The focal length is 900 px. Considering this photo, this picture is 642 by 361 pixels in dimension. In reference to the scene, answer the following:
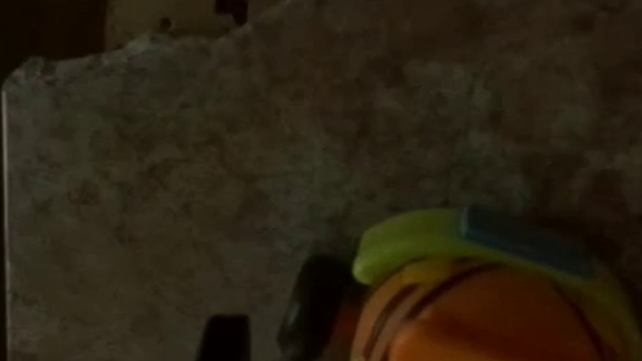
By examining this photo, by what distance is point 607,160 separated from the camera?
0.222 metres

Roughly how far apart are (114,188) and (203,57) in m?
0.047

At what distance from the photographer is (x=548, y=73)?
218 millimetres

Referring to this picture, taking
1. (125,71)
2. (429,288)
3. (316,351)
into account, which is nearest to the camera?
(429,288)

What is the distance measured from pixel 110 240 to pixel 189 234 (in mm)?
24

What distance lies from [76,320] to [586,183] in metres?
0.152

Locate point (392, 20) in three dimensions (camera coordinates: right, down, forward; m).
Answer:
(0.017, -0.039, 0.221)

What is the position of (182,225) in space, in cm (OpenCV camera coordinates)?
(-3.9, 1.3, 25.0)

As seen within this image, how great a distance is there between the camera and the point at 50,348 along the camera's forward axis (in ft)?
0.896

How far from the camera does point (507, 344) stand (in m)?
0.179

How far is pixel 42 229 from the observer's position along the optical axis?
260 mm

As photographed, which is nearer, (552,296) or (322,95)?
(552,296)

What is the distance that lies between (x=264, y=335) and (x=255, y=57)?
81 mm

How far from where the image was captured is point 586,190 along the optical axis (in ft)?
0.740

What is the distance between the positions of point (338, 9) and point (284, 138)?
0.037 metres

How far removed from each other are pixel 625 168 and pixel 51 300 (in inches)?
6.58

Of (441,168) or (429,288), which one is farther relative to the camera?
(441,168)

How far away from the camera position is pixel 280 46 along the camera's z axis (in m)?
0.228

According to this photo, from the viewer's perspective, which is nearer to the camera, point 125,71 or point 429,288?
point 429,288

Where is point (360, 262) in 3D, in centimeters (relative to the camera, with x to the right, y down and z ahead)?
(0.9, 1.9, 20.9)

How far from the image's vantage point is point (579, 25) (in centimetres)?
21.3

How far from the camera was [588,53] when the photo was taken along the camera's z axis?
0.214 metres

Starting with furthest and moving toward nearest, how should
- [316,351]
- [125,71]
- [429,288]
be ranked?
1. [125,71]
2. [316,351]
3. [429,288]
